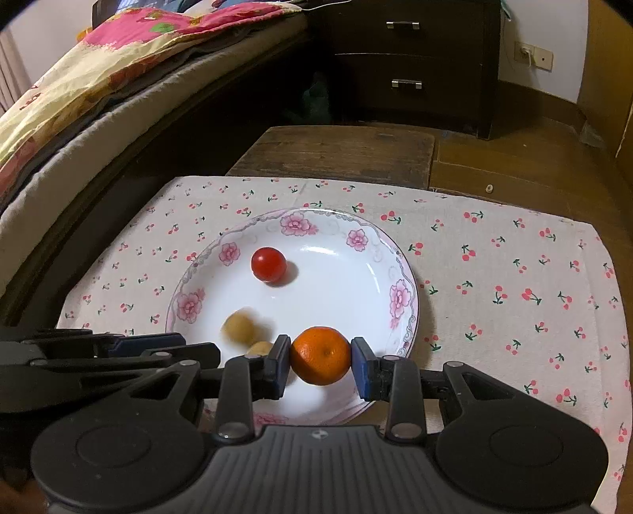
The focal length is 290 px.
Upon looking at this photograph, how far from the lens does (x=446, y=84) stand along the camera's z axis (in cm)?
68.8

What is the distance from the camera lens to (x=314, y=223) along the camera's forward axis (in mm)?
254

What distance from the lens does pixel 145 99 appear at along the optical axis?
0.328m

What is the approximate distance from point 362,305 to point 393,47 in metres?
0.835

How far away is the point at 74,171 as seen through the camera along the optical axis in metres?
0.265

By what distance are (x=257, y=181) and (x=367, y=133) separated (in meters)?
0.184

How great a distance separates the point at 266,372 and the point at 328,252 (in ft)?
0.527

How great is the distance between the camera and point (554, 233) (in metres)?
0.221

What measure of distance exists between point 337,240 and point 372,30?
793 millimetres

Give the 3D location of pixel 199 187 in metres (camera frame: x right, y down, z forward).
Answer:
(-0.164, -0.121, 0.370)

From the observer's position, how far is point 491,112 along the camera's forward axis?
0.697 m

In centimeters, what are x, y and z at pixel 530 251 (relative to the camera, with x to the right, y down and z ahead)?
(19.4, -2.2, 21.9)

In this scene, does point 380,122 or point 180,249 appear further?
point 380,122

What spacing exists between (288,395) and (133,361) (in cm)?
11.1

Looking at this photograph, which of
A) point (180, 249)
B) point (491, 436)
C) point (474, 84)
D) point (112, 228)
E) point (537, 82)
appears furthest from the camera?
point (537, 82)

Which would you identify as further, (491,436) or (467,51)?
(467,51)

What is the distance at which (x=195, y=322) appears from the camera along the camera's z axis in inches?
8.75

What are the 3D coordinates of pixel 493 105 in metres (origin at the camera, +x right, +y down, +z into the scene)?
(0.537, -0.520, 0.675)

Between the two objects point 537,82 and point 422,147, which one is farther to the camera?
point 537,82

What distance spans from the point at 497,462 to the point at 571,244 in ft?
0.925

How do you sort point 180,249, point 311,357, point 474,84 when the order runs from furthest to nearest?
point 474,84 → point 180,249 → point 311,357

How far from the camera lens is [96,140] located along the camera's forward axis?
279mm

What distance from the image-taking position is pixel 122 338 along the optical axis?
0.146 meters
